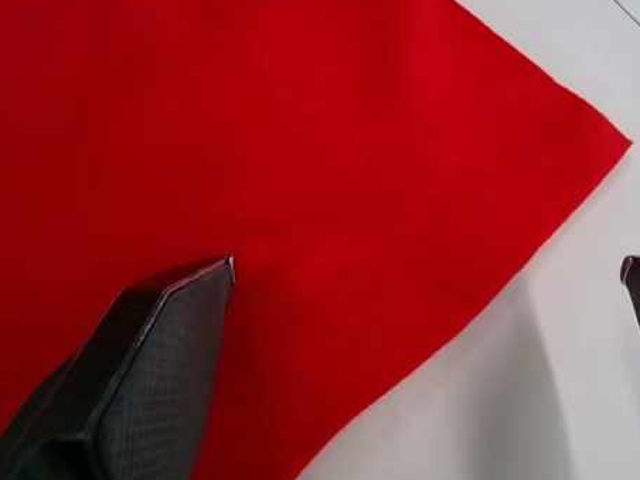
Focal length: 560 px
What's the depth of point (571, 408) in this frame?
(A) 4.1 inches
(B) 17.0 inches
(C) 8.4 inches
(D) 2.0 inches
A
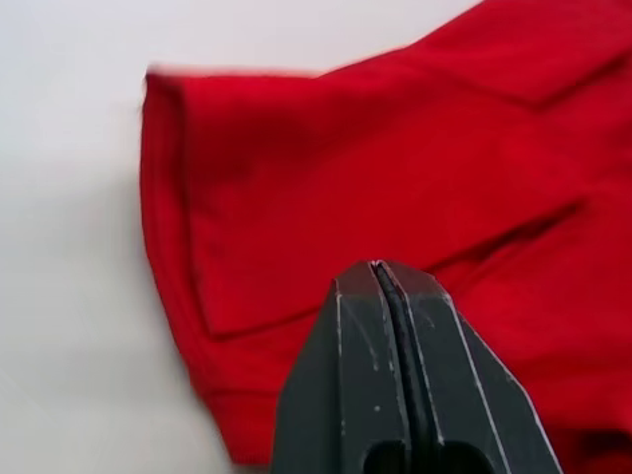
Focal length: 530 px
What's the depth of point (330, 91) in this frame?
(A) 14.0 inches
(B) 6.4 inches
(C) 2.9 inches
B
